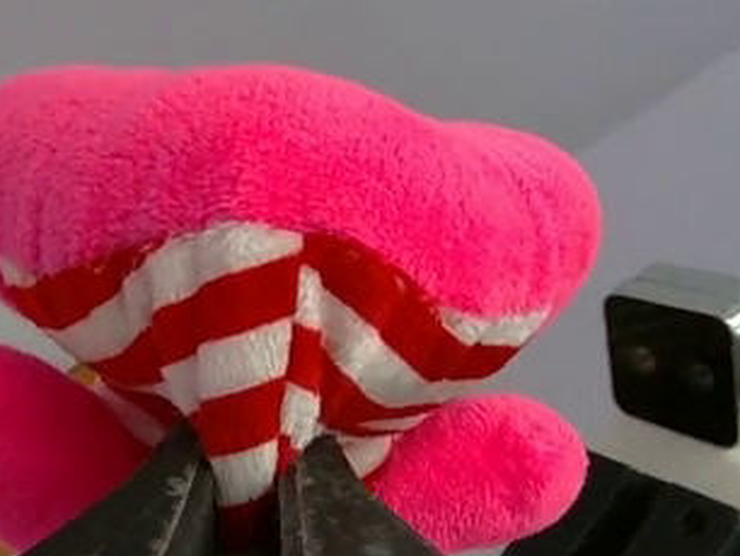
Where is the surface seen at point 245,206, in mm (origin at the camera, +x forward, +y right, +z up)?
(113, -15, 8)

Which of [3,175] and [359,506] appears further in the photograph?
[3,175]

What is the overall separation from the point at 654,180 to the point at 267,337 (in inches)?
30.17

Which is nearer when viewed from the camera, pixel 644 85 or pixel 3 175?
pixel 3 175

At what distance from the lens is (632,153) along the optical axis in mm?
852

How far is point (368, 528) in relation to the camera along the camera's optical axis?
0.093 meters

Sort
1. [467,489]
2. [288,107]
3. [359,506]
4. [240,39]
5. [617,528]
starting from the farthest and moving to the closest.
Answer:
[240,39] > [617,528] > [467,489] > [288,107] > [359,506]

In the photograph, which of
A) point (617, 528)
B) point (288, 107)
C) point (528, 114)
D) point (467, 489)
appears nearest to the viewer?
point (288, 107)

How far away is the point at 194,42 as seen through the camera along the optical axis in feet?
2.016

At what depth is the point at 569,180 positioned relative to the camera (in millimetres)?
140

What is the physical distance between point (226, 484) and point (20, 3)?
0.498 metres

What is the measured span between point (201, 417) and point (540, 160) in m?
0.061

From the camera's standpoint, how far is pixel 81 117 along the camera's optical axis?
12.3 centimetres

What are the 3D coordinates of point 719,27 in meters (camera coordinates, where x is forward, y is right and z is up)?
(0.817, 0.288, 0.207)

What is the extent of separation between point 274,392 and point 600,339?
72.3cm

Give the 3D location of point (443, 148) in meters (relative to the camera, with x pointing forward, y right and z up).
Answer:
(0.128, 0.010, 0.017)

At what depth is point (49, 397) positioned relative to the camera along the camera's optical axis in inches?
5.55

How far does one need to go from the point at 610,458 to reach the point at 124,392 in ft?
0.599

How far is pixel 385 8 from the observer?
25.76 inches

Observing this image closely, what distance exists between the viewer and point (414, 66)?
71.1cm

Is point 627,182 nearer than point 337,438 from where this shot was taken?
No

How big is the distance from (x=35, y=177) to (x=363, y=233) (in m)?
0.043

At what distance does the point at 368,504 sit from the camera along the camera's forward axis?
0.327ft
